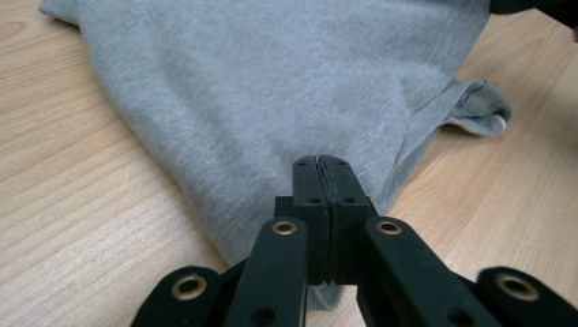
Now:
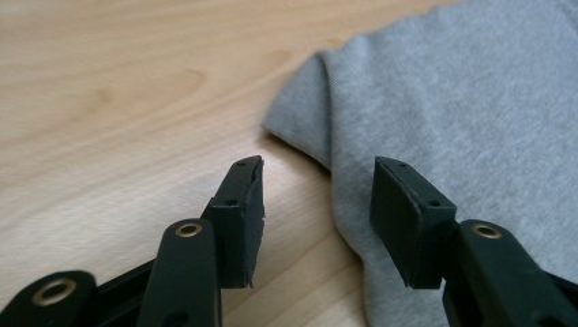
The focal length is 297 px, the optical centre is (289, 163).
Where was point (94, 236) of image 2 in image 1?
out of view
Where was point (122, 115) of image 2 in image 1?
out of view
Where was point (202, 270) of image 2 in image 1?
on the gripper
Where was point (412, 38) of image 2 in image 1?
out of view
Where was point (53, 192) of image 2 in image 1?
out of view
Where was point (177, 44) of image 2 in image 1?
out of view
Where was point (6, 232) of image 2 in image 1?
out of view
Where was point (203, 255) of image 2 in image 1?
on the gripper
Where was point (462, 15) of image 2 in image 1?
out of view
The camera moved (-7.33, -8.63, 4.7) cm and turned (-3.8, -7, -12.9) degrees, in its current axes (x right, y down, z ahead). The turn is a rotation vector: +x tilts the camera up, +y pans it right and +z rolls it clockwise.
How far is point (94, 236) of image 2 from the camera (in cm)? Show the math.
Same point in image 1: out of view, so can't triangulate
Estimated depth ≈ 10.4 cm
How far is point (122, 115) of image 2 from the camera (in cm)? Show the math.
Same point in image 1: out of view, so can't triangulate
Estimated depth ≈ 12.6 cm
